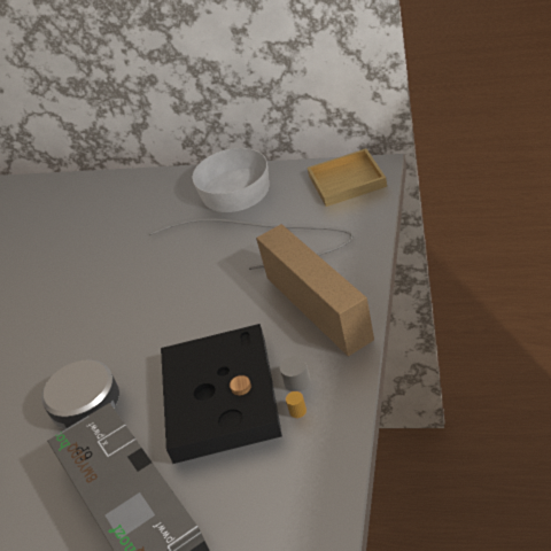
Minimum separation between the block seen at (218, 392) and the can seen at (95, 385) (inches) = 2.3
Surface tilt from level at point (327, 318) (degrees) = 90
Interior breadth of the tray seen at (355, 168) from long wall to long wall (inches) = 3.0
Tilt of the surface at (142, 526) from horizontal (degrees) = 0
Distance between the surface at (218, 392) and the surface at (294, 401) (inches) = 3.6
